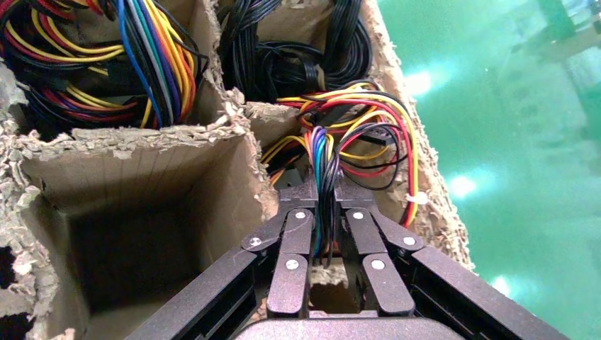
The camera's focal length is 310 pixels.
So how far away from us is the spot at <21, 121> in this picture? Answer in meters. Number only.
0.118
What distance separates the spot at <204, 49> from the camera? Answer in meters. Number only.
0.166
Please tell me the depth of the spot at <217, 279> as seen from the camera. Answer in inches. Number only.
3.3
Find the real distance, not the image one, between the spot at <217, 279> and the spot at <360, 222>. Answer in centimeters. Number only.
5.2
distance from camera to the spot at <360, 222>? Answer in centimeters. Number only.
11.0
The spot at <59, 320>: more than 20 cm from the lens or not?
No.
